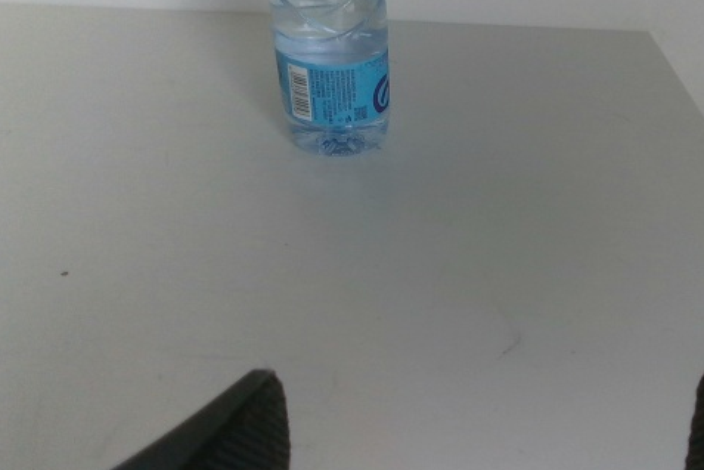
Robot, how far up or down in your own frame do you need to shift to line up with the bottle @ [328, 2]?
Shift 68 millimetres up to line up.
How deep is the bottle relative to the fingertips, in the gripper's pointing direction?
285 millimetres forward.
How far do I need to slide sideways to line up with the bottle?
Maybe 77 millimetres left.
